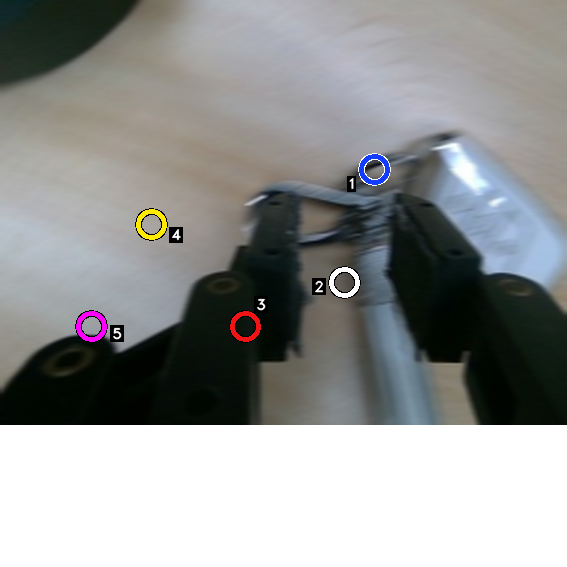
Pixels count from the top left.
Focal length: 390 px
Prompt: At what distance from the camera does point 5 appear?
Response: 5.0 in.

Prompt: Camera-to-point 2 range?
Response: 5.1 in.

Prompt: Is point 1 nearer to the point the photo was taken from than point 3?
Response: No.

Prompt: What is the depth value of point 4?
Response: 5.0 in.

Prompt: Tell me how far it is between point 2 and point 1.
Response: 1.6 in.

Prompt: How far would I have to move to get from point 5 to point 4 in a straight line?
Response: 1.5 in.

